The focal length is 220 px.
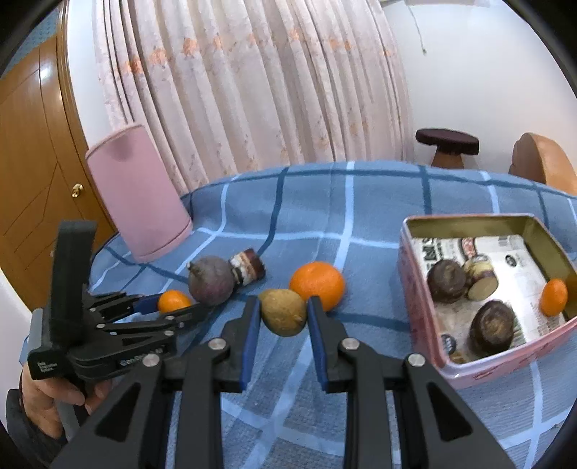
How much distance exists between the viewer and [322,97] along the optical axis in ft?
3.749

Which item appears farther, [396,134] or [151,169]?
[396,134]

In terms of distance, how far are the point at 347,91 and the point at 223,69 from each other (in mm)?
916

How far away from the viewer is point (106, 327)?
0.392 feet

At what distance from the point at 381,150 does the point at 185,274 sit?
197.6 cm

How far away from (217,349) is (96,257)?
500 millimetres

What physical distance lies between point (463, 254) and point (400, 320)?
11.2cm

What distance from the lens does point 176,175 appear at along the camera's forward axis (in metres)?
0.871

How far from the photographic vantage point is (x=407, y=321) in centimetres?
15.3

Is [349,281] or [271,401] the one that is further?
[349,281]

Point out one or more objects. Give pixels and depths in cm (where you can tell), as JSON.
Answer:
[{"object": "pink tin", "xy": [414, 307], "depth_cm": 14.0}, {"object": "pink bin", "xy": [141, 201], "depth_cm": 29.7}, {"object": "small orange", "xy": [554, 297]}, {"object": "wooden chair", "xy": [544, 158]}, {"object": "brown-yellow fruit", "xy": [283, 312], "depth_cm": 11.2}, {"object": "small brown-capped jar", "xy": [249, 269], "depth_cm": 22.2}]

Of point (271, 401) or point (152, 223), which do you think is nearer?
point (271, 401)

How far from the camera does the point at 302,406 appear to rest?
0.398 ft

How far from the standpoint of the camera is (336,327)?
9.1cm

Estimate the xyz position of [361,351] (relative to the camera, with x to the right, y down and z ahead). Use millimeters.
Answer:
(29, 38, 71)

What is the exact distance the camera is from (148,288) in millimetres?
271

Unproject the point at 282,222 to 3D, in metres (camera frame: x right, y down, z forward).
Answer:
(0.002, -0.034, 0.304)

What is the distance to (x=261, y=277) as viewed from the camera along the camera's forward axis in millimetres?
237
